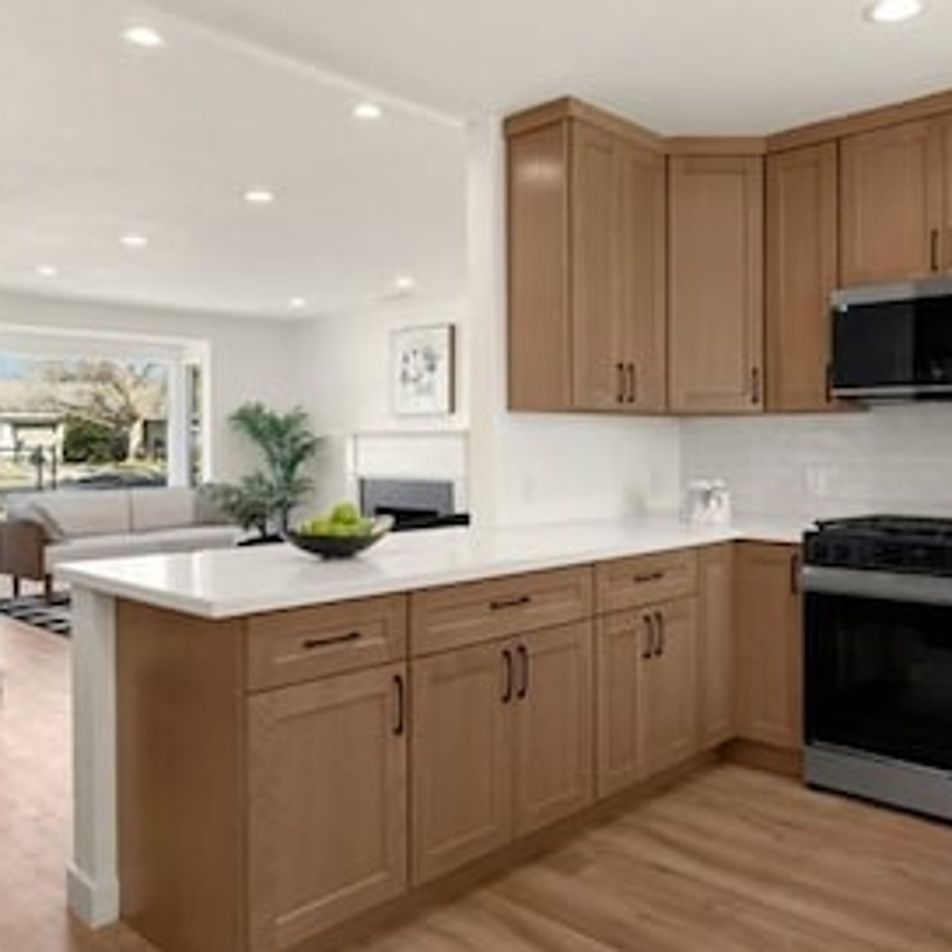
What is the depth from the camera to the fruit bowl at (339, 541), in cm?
263.1
